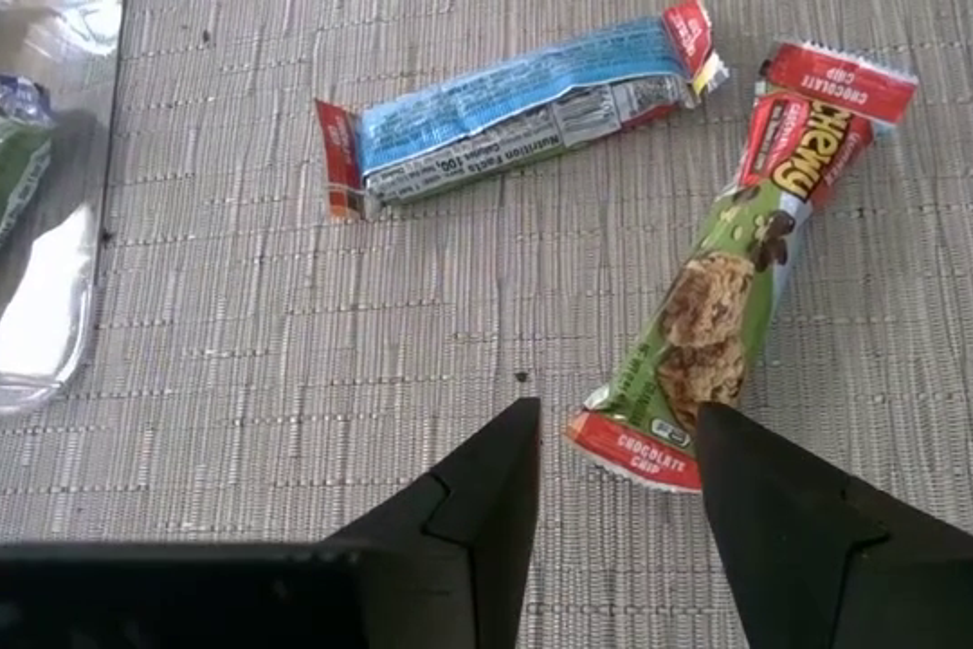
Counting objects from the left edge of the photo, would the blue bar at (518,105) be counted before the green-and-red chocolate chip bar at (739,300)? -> yes
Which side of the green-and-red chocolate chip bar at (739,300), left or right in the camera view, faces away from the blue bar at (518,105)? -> right
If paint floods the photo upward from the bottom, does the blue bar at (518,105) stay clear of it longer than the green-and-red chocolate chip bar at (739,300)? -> yes
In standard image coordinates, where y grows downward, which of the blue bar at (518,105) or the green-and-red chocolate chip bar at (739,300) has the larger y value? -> the green-and-red chocolate chip bar
